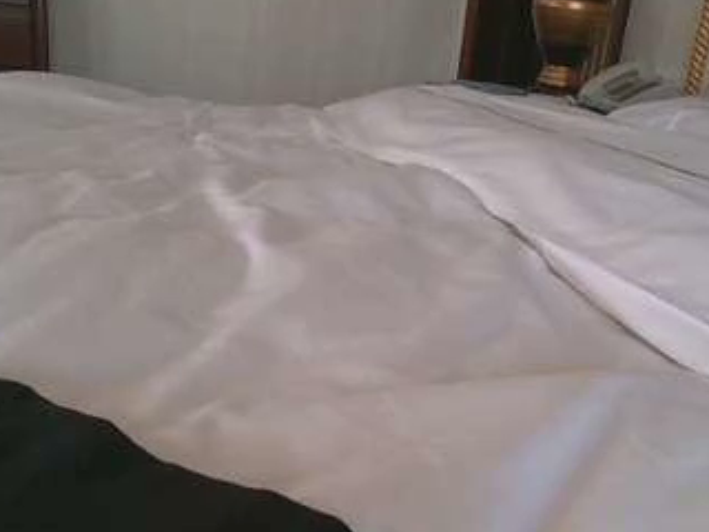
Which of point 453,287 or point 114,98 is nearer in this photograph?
point 453,287

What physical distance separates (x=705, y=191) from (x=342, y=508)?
1.541ft

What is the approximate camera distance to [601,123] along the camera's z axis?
104.1 centimetres

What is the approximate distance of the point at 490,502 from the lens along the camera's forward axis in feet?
1.067

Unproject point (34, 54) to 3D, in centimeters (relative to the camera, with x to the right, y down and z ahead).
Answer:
(-92.7, -60.7, 262.7)

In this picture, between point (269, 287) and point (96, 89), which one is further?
point (96, 89)

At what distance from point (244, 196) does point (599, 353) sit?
38.0 centimetres

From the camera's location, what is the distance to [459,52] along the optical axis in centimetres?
337.7

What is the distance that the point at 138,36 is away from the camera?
122.21 inches

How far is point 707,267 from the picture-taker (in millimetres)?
535

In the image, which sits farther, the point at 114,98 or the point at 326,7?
the point at 326,7

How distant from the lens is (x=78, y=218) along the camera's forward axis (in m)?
0.623

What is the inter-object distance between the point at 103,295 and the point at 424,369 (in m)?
0.187

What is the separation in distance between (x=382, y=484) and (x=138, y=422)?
115 millimetres

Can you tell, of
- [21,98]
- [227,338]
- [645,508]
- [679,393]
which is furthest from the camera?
[21,98]

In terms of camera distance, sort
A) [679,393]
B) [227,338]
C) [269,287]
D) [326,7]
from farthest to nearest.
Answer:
1. [326,7]
2. [269,287]
3. [227,338]
4. [679,393]

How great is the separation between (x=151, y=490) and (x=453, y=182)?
1.803ft

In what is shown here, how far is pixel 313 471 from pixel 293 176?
53.9 cm

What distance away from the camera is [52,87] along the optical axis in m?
1.233

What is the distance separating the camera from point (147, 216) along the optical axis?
65.9 centimetres

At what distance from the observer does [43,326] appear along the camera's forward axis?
446mm

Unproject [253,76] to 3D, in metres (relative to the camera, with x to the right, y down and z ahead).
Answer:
(-0.360, -0.676, 3.242)

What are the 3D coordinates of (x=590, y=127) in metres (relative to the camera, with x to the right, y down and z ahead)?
(0.275, -0.159, 1.022)
